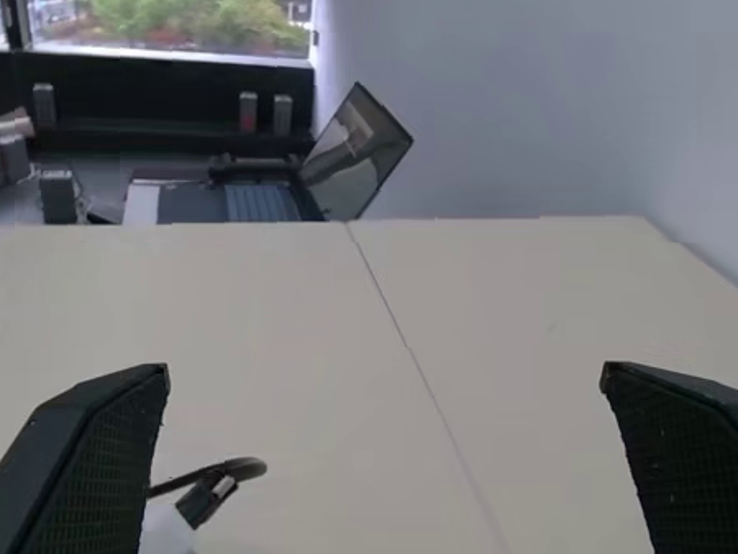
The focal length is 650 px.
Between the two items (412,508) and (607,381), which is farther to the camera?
(412,508)

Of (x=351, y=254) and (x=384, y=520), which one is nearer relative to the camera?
(x=384, y=520)

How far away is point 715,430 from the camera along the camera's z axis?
0.079m

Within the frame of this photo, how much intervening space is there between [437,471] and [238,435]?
13.7 cm

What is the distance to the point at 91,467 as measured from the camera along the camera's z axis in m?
0.070

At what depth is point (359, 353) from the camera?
0.534 metres

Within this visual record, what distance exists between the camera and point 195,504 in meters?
0.270

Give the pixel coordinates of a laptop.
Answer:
(299, 166)

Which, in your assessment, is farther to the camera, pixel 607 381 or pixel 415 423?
pixel 415 423

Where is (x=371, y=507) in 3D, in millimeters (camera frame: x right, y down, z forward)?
(1, 142, 392)

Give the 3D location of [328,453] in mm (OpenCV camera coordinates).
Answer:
(-27, 119, 429)

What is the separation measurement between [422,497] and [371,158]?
0.986 m

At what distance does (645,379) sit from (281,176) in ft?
3.979

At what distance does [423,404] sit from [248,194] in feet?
2.540

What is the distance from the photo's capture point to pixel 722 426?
78 millimetres

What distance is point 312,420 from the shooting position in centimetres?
45.6

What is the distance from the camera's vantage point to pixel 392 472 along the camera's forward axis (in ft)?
1.377

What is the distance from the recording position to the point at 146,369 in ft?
0.317
